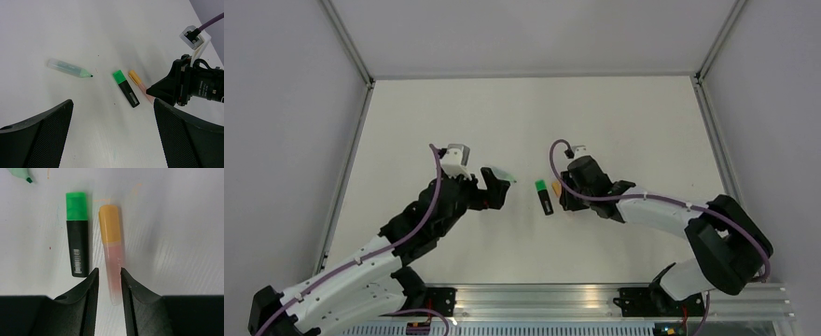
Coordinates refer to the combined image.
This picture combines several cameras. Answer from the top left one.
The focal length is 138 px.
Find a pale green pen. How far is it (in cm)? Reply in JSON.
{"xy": [68, 68], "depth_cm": 32.0}
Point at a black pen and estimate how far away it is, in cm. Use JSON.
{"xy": [127, 91], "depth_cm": 35.8}
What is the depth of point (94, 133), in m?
0.307
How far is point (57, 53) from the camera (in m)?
0.332
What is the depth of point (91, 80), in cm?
34.4
